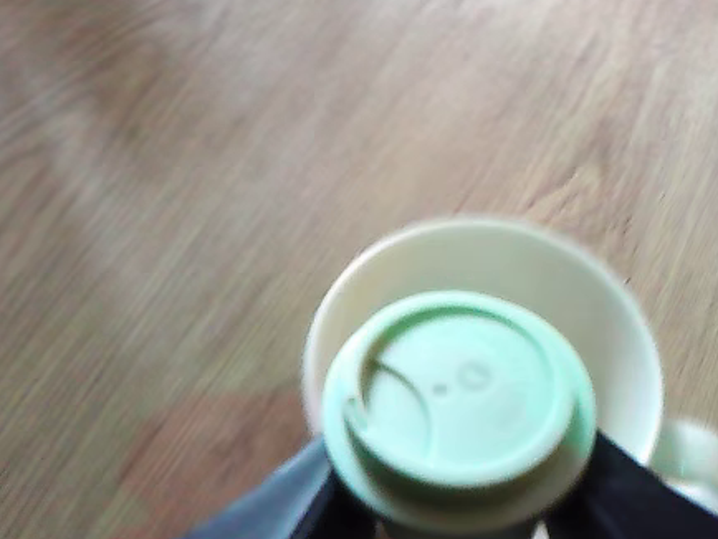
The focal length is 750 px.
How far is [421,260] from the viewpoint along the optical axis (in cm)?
19.3

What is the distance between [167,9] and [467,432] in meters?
0.317

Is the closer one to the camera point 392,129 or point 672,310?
point 672,310

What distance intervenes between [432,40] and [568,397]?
0.281 meters

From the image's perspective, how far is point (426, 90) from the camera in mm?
329

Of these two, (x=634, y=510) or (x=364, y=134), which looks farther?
(x=364, y=134)

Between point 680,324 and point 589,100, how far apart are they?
0.374 ft

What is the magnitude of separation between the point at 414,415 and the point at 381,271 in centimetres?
9.4

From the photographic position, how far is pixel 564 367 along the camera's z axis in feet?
0.318

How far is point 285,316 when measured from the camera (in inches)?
10.57

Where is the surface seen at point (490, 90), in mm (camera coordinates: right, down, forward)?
(58, -80, 328)

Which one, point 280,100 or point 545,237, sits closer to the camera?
point 545,237

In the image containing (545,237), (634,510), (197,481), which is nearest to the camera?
(634,510)

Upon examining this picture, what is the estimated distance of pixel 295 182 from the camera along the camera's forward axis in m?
0.301

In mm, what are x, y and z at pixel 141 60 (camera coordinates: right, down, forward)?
(-95, -93, 338)

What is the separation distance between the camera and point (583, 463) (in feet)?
0.308

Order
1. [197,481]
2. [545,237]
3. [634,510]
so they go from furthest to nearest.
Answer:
[197,481], [545,237], [634,510]

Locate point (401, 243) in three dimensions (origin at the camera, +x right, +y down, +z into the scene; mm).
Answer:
(11, -6, 189)

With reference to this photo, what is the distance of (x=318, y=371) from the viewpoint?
173 millimetres

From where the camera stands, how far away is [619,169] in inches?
11.92

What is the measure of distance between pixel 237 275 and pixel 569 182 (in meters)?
0.137

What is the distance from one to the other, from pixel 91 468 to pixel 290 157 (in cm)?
13.7

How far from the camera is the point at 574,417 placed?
9.5 cm
